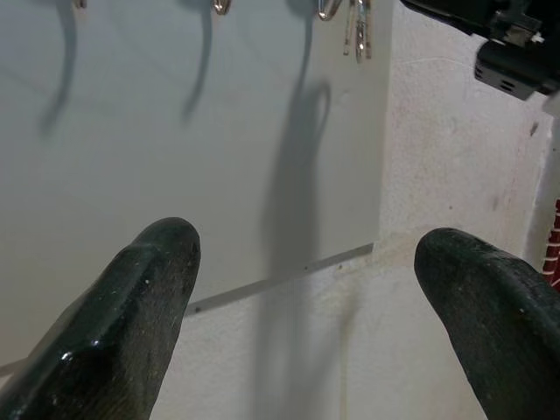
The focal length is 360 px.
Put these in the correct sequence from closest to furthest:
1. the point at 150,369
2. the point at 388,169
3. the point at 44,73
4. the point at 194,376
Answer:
the point at 150,369, the point at 44,73, the point at 194,376, the point at 388,169

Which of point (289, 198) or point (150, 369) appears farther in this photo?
point (289, 198)

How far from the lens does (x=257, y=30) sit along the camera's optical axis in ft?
0.59

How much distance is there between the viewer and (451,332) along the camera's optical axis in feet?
0.28

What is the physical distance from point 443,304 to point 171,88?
0.14 meters

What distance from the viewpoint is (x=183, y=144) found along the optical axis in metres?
0.17

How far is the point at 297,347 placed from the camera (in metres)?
0.26

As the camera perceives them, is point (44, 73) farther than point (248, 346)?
No

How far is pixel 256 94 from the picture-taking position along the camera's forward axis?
18.9 centimetres

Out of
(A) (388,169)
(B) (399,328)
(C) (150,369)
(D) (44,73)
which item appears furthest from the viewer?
(B) (399,328)

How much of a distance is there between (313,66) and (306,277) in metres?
0.14

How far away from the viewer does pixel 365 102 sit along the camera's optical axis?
0.23 metres

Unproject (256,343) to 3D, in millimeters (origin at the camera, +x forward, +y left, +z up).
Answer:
(240, 19, -91)

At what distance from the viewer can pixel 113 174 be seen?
16.0 centimetres

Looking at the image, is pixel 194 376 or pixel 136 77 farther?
pixel 194 376

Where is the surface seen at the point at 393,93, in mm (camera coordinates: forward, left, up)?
(248, -75, 80)

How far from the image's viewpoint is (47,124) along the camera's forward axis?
0.464 ft

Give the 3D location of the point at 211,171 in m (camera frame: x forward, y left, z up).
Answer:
(0.186, 0.038, 0.019)

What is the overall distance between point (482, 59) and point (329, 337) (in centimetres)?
21.6

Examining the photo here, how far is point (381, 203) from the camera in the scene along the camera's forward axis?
27.3cm

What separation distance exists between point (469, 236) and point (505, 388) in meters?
0.04

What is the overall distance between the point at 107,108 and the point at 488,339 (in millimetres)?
158

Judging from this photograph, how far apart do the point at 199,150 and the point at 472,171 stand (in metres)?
0.27
